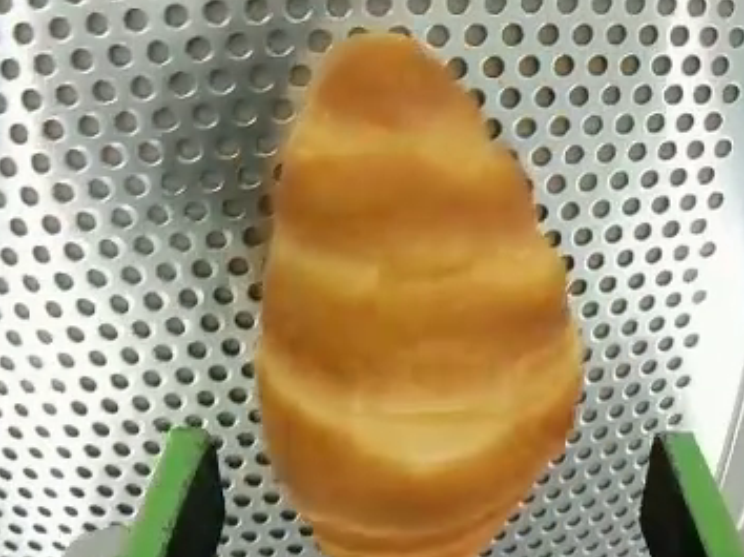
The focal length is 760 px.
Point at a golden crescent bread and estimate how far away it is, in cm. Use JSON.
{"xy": [415, 324], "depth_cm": 13.1}
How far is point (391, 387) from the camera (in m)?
0.13
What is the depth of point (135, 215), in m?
0.16
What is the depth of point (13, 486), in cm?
17.8
